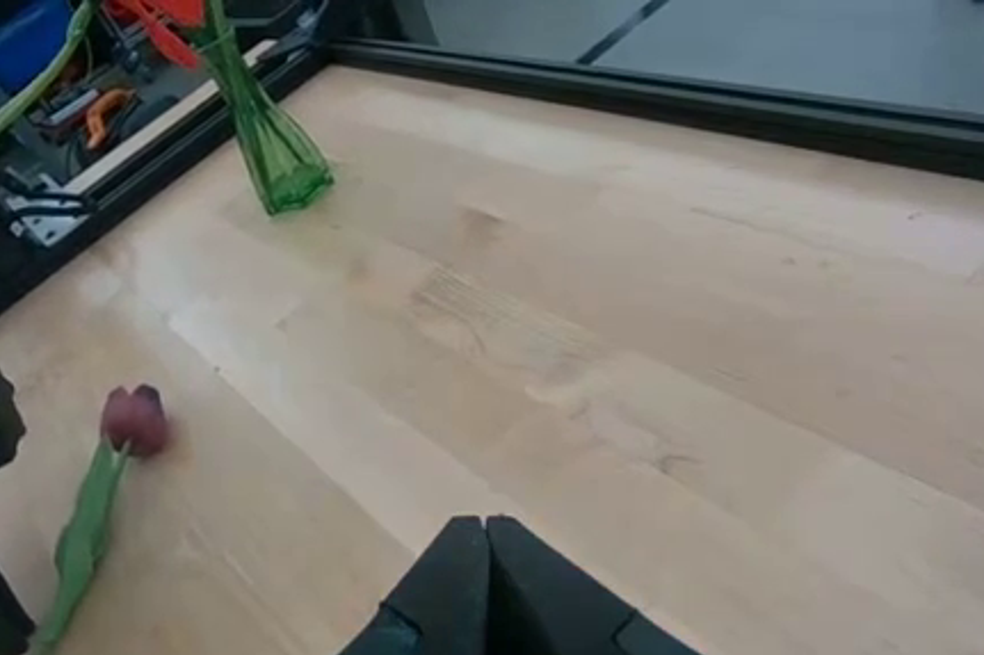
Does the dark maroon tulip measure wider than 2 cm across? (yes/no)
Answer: yes
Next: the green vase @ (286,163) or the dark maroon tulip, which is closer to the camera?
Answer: the dark maroon tulip
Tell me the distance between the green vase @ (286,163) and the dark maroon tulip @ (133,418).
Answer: 24 cm
